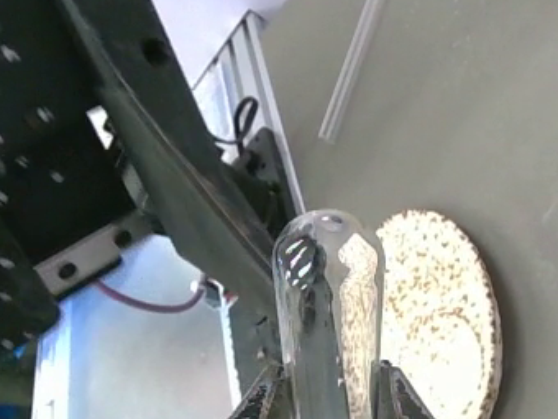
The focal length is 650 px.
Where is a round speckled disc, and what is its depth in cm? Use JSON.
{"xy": [440, 336], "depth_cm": 38.1}
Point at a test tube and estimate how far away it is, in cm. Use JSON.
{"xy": [327, 258], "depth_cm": 10.6}
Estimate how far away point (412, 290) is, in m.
0.41
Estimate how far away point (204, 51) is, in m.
0.77
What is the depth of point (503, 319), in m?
0.36
